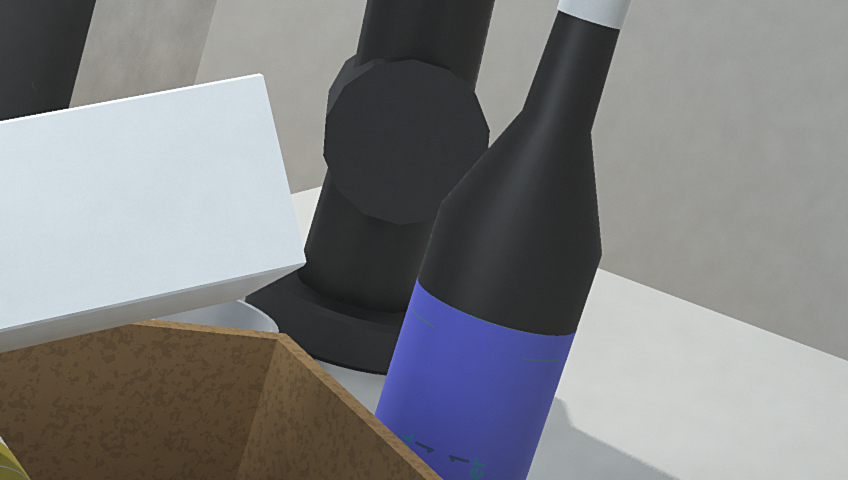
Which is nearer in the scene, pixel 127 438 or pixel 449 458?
pixel 127 438

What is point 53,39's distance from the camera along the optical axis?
660mm

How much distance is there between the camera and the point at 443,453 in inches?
28.20

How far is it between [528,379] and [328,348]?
365mm

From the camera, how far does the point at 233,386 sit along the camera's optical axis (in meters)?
0.69

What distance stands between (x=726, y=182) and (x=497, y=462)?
3264 mm

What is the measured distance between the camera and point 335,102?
103.4 centimetres

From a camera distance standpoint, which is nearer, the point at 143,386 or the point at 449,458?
the point at 143,386

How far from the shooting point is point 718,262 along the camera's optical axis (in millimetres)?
3975

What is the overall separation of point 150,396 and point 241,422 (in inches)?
1.80

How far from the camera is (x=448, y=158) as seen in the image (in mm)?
1045

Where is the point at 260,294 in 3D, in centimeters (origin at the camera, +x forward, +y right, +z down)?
(108.8, -10.9, 3.6)

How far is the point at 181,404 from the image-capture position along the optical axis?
0.68m

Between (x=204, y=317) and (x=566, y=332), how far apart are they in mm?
178

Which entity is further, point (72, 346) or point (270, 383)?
point (270, 383)

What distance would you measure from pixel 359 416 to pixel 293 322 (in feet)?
1.45

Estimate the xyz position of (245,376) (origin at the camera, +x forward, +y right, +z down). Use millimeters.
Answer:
(690, -76, 58)

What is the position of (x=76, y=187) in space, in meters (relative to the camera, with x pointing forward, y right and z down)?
(0.431, -0.092, -0.014)

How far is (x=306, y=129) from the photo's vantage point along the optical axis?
338.9 cm

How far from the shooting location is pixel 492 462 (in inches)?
28.35
